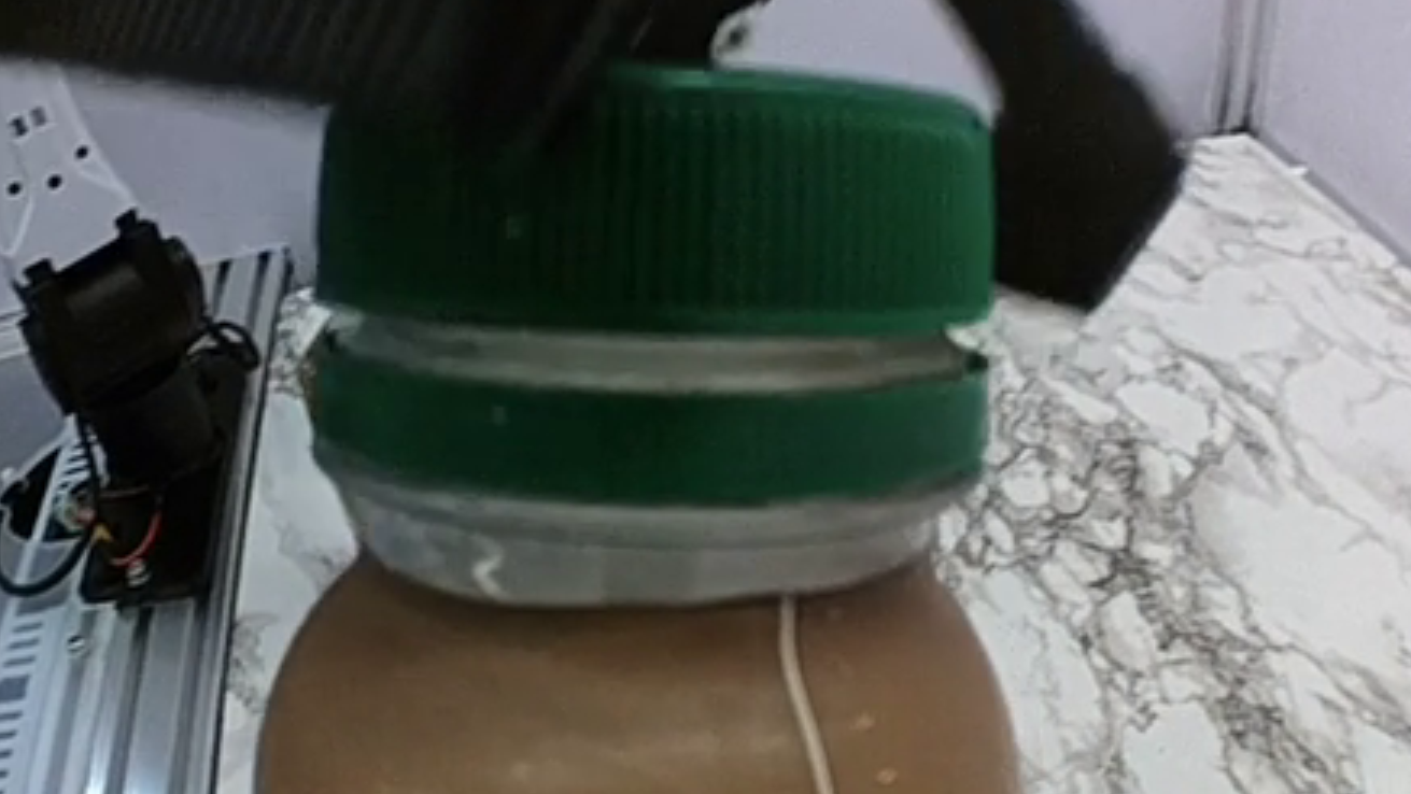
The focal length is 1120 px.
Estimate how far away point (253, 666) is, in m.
0.464
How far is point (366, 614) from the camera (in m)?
0.061
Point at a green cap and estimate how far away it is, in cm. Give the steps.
Position in the image: (711, 201)
Opposite edges: (653, 329), (663, 68)
Size in the image = √((663 - 653)² + (329 - 68)²) = 261 px
Actual size ≈ 1.3 cm
Distance from the camera = focal length × actual size / size in the image = 1120 × 1.3 / 261 = 5.6 cm
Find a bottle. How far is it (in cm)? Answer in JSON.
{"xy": [640, 760], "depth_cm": 5.2}
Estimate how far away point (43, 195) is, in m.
0.440
